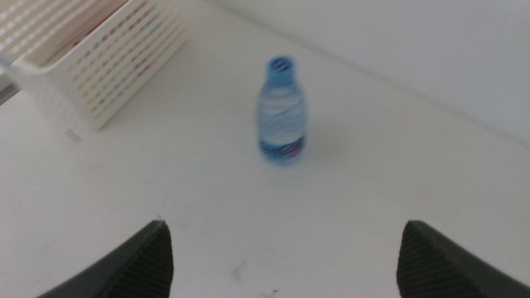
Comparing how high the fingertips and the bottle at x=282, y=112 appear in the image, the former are lower.
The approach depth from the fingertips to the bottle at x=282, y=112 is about 32.2 cm.
